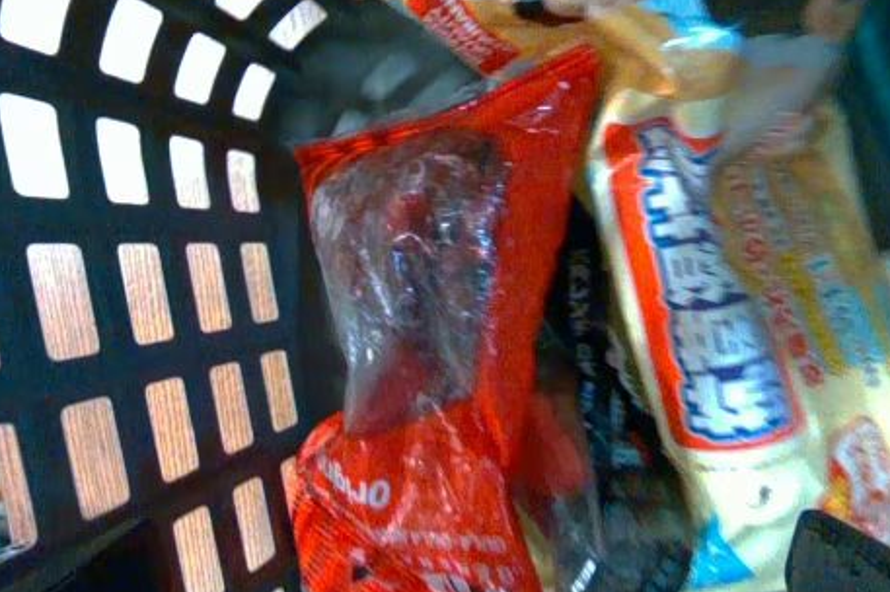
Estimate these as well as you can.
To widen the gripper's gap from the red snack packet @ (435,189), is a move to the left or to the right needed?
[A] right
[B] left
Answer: [A] right
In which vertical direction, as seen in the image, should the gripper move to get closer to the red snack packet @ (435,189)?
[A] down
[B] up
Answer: [B] up
